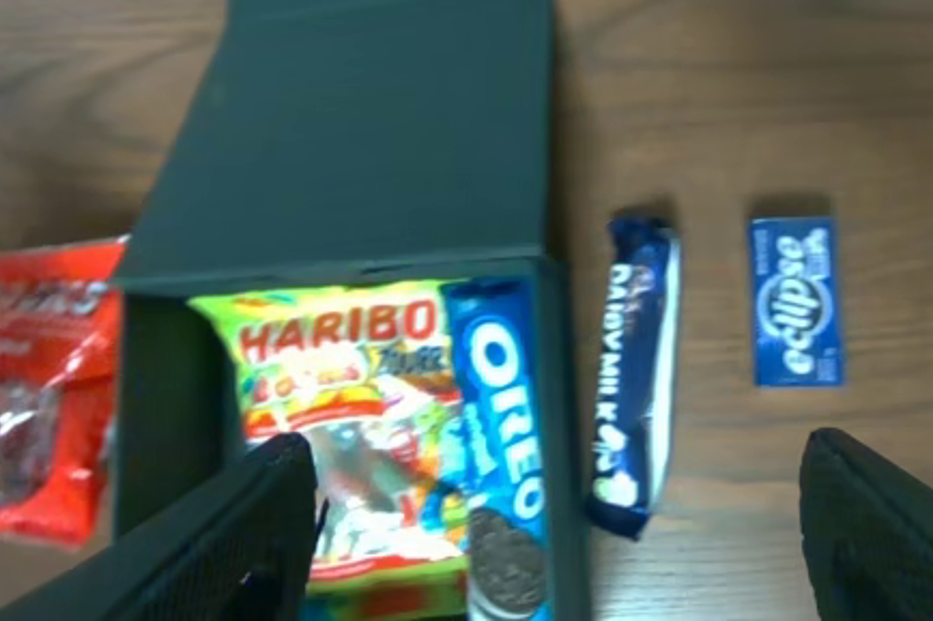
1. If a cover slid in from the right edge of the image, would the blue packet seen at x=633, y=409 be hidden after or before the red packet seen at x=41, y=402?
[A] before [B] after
[A]
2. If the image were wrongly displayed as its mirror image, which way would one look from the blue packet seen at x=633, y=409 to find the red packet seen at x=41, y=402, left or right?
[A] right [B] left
[A]
